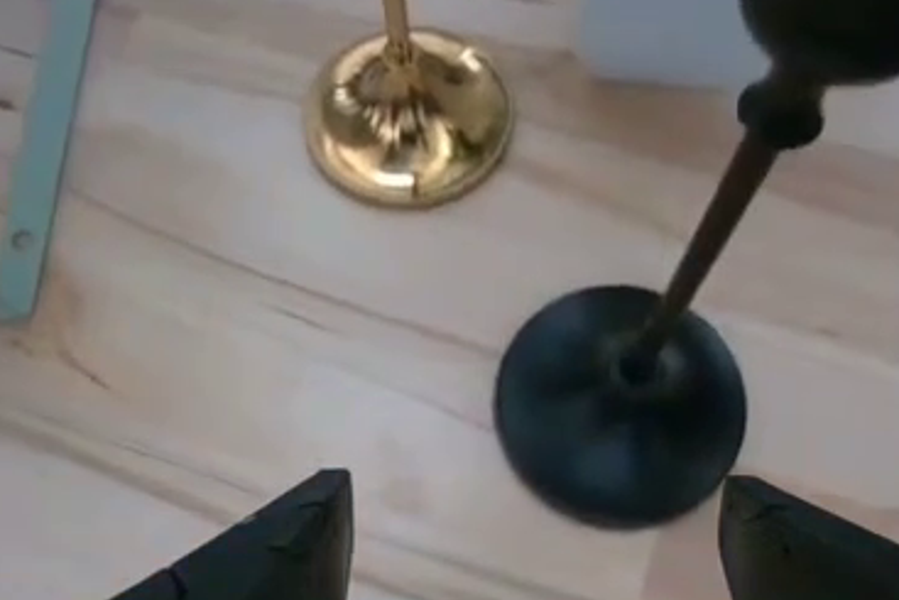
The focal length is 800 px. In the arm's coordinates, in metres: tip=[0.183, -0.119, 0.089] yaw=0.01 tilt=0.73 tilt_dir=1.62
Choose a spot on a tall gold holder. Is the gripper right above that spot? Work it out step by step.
Tall gold holder: at (405, 101)
Where the gripper would land: (516, 588)
Error right in the image ≈ -0.032 m
Error up in the image ≈ 0.142 m
Image right, in the arm's axes = (cos(yaw), sin(yaw)) = (cos(0.01), sin(0.01)) = (1.000, 0.010)
Image up, in the arm's axes = (-sin(yaw), cos(yaw)) = (-0.010, 1.000)
Move = error right × image right + error up × image up = -0.032 × (1.000, 0.010) + 0.142 × (-0.010, 1.000) = (-0.033, 0.142) m
New position = tip + move = (0.183, -0.119) + (-0.033, 0.142) = (0.150, 0.023) m
Distance to move = √((-0.033)² + 0.142²) = 0.146 m
Lined up (within 0.02 m)? 0.146 ≥ 0.02, so no
